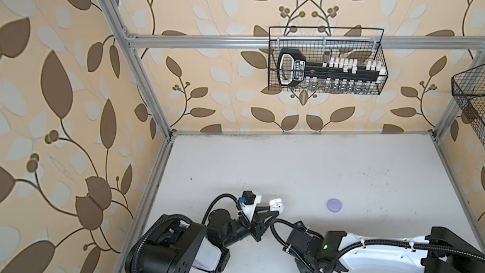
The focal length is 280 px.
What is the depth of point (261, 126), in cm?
123.5
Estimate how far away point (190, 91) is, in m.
1.104
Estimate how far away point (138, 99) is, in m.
1.076
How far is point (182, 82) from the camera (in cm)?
107.7
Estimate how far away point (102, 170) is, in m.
0.847
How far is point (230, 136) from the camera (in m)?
1.222
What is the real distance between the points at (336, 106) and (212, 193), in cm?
62.6
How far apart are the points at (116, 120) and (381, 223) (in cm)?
94.3
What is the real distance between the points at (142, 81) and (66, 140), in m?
0.408
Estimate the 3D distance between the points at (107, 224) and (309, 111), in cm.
81.8
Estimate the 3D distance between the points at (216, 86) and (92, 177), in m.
0.522
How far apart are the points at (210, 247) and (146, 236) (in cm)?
20.4
